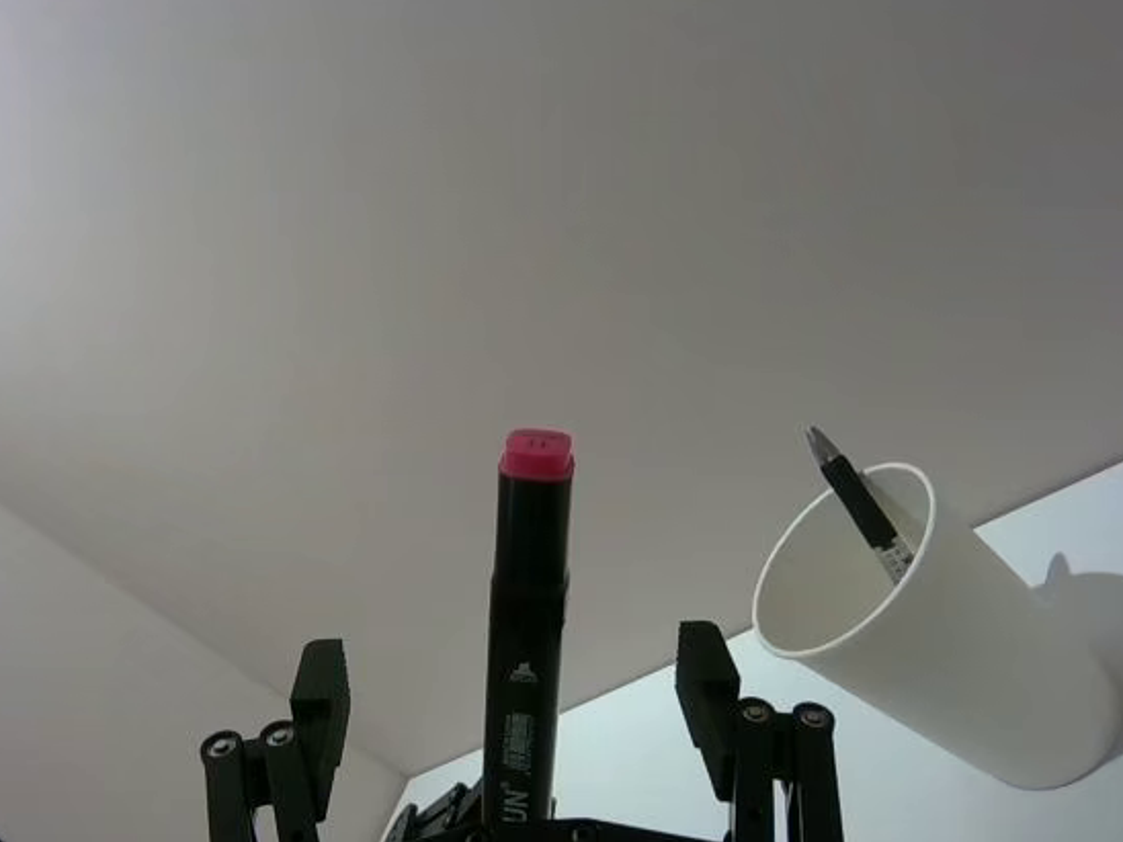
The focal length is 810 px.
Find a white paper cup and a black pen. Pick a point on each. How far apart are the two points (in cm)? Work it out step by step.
White paper cup: pixel (951, 650), depth ~ 27.2 cm
Black pen: pixel (874, 523), depth ~ 32.2 cm
Difference in the image plane ~ 3.7 cm
Depth difference = 32.2 - 27.2 = 5.0 cm
Total distance = sqrt(difference in the image plane**2 + depth difference**2) = sqrt(3.7**2 + 5.0**2) = 6.2 cm
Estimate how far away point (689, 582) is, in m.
0.548
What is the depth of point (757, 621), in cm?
33.1
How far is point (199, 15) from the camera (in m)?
0.409
